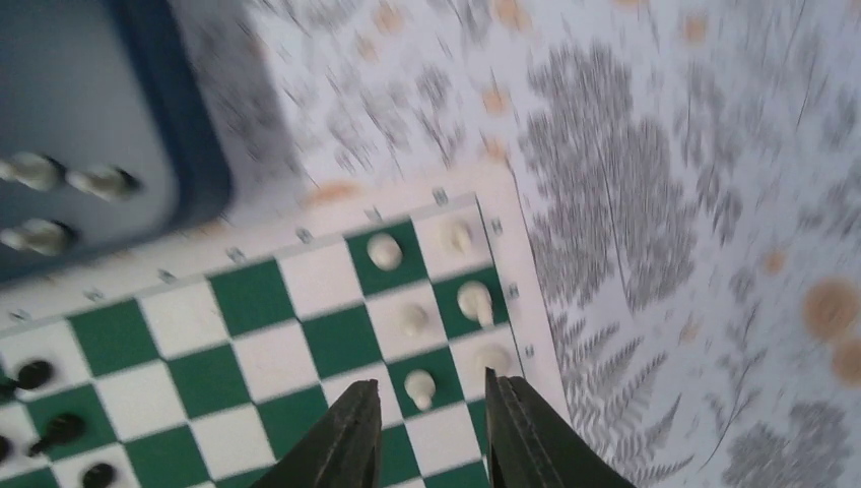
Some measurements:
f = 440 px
> check: width of the green square at (112,330) < 1 centimetre? Reply YES or NO.
NO.
> Give the depth of the board at (207,356) relative to the camera.
23 centimetres.
> How far off is the white pawn at (419,385) from whoever took this picture?
24 centimetres.
> How far is the board at (207,356) to the green square at (112,330)?
5 centimetres.
